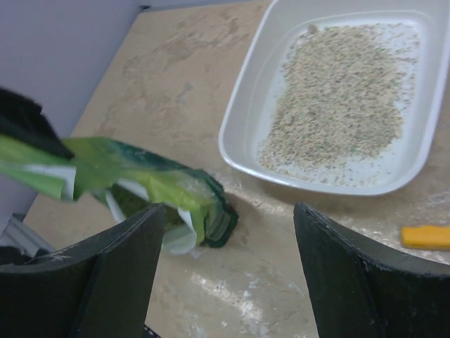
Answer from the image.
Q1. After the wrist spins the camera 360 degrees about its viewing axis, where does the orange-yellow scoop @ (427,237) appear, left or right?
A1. right

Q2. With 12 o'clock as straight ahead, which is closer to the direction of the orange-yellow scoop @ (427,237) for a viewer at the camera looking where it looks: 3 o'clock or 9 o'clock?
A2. 3 o'clock

